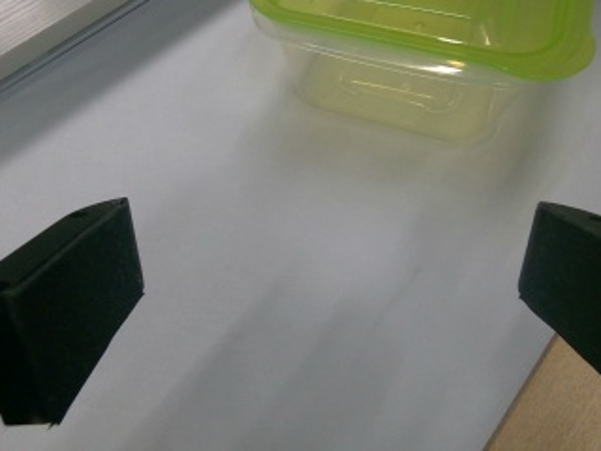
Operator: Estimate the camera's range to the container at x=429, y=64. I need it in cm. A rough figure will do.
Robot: 13 centimetres
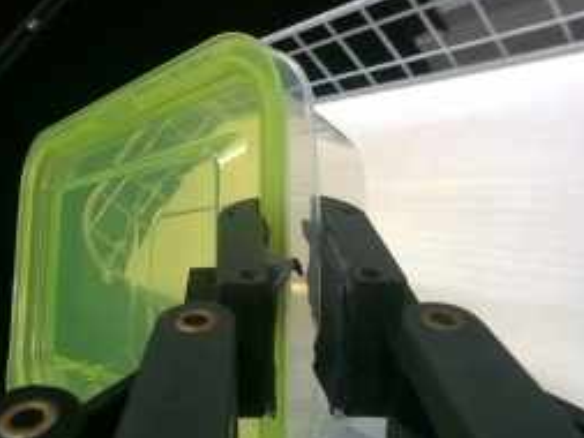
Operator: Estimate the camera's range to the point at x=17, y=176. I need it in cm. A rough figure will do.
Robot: 105 centimetres
